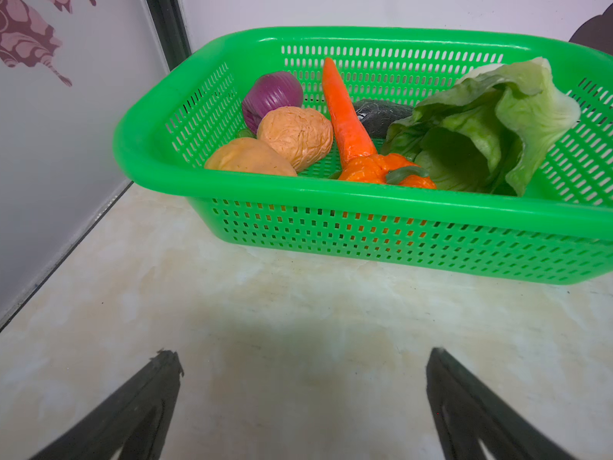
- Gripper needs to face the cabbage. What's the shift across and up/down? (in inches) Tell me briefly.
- 4.7 inches right and 2.3 inches up, roughly.
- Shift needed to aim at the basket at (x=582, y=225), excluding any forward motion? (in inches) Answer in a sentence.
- I'd say 5.0 inches right and 1.3 inches up.
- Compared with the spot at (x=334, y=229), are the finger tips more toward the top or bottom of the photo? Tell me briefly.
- The finger tips are nearer the bottom of the photo than the spot at (x=334, y=229).
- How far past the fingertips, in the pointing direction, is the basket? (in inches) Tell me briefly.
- Around 1.4 inches forward.
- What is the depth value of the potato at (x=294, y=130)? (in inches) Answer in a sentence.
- The camera is 9.2 inches from the potato at (x=294, y=130).
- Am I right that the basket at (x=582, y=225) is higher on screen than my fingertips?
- Yes.
